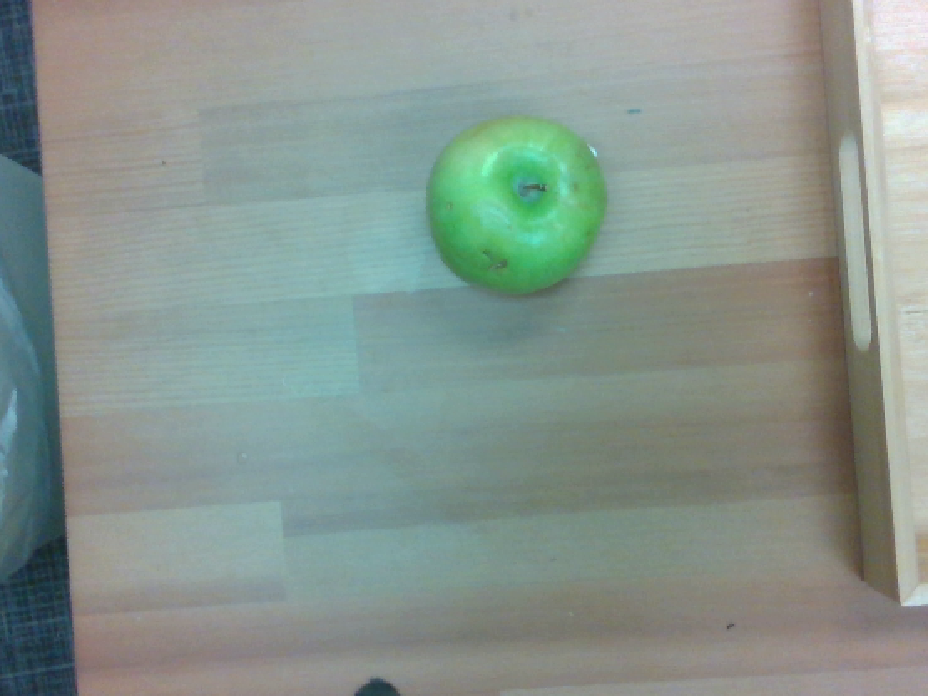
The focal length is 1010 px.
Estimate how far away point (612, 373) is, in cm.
41.5
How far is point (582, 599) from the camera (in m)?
0.41
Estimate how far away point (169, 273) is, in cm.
42.3
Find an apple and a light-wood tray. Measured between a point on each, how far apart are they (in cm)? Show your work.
Apple: at (517, 203), depth: about 37.7 cm
Light-wood tray: at (882, 278), depth: about 37.4 cm
Difference across the image: about 13.6 cm
Depth difference = 37.7 - 37.4 = 0.3 cm
Total distance = sqrt(difference across the image^2 + depth difference^2) = sqrt(13.6^2 + 0.3^2) = 13.6 cm
